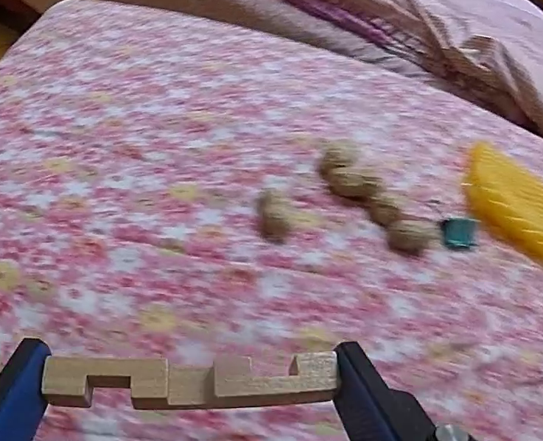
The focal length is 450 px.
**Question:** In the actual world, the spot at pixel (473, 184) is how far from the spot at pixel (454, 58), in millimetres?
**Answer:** 552 mm

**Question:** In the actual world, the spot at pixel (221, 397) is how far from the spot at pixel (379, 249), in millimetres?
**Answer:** 139 mm

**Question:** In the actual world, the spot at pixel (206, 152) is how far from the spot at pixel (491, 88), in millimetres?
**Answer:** 670 mm

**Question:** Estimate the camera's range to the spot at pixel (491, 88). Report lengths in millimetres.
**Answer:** 711 mm

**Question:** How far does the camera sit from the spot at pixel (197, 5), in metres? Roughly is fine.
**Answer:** 0.86 m

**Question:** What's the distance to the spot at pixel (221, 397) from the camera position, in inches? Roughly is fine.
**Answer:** 4 in

